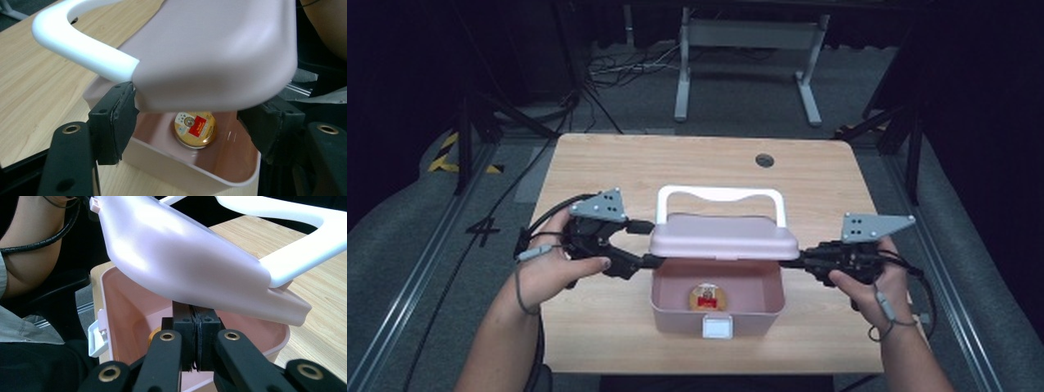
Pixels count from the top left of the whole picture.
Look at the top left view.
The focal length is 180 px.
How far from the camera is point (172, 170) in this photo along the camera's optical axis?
209mm

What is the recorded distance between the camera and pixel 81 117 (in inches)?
11.91

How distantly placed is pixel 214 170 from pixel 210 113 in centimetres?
9.4

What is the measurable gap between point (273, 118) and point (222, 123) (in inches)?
9.79

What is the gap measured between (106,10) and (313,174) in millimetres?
566

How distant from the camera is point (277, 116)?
0.072 meters

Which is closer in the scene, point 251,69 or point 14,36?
point 251,69

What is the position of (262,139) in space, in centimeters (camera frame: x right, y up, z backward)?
(4.1, -2.0, -8.2)

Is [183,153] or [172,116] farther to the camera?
[172,116]

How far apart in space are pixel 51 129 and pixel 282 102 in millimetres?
323

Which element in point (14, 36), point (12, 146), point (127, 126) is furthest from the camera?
point (14, 36)

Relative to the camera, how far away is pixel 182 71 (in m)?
0.086

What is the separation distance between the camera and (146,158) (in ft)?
0.699

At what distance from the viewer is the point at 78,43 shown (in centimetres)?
10.9

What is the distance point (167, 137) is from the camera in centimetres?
29.5

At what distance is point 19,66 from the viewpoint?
350 mm

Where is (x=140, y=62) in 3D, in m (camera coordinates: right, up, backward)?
(-0.020, 0.022, -0.110)
